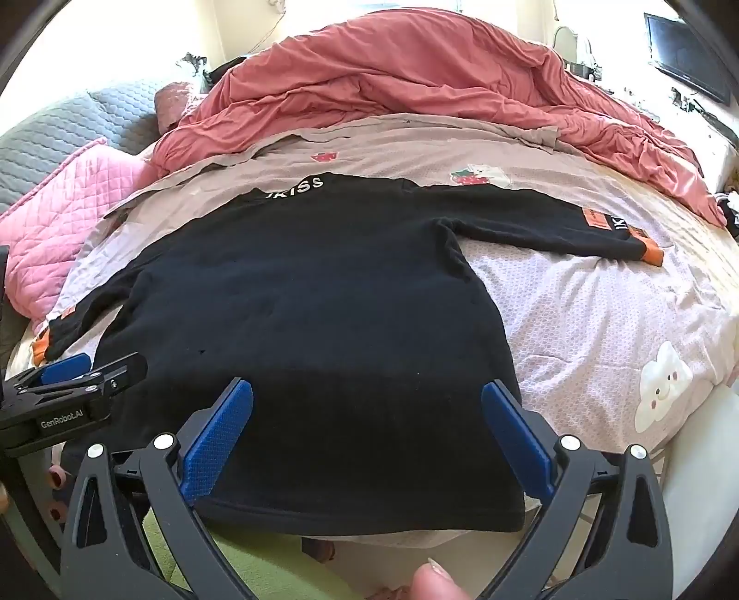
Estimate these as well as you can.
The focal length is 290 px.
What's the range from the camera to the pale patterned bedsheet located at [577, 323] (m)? 0.193 m
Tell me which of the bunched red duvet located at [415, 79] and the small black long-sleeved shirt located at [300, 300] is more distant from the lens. The bunched red duvet
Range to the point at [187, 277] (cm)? 29.5 cm
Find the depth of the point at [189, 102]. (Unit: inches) 33.0 in
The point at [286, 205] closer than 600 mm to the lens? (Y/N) Y
